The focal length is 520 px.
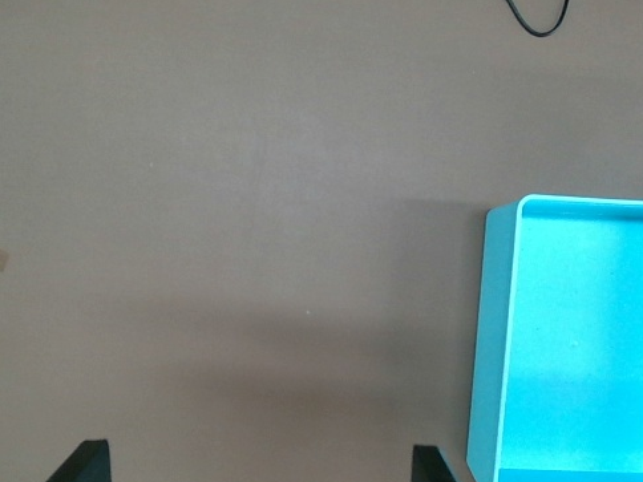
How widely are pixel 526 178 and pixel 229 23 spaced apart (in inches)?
14.41

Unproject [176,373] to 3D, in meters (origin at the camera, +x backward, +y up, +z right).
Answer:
(-0.566, -0.150, -0.164)

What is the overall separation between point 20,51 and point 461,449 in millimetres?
660

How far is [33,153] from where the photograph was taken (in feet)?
1.807

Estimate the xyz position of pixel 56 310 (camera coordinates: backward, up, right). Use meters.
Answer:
(-0.556, -0.077, -0.296)

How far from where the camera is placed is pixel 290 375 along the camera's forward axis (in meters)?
0.573

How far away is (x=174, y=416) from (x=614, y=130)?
1.923 feet

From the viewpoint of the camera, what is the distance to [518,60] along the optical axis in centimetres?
57.8

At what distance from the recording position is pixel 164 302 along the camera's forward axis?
0.563 meters

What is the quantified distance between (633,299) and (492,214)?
7.88 inches

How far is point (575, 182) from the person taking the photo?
585 millimetres

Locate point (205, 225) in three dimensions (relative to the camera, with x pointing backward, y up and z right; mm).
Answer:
(-563, 17, -128)

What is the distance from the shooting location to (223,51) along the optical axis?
22.04 inches

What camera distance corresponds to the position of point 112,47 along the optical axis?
1.814 ft

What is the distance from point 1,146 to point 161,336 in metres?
0.270

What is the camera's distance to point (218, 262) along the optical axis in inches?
22.25

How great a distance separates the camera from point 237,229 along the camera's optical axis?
0.565 meters

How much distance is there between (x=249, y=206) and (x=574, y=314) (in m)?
0.386
